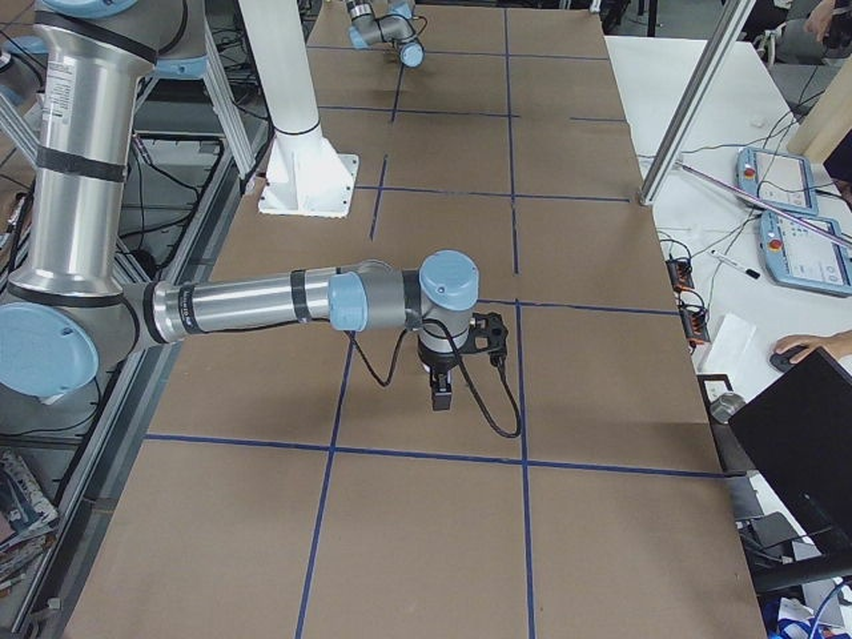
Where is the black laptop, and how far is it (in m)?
(795, 434), 0.839 m
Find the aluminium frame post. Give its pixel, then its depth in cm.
(726, 31), 102.9 cm
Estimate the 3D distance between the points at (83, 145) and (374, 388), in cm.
71.4
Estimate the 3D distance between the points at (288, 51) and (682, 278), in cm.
117.1
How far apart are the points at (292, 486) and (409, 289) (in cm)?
57.6
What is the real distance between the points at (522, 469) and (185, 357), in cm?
80.0
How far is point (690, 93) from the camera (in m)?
1.166
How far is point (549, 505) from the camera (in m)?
0.960
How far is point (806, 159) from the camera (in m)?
1.693
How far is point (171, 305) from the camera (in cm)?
71.6
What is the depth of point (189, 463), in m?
1.008
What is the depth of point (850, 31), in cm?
162.5
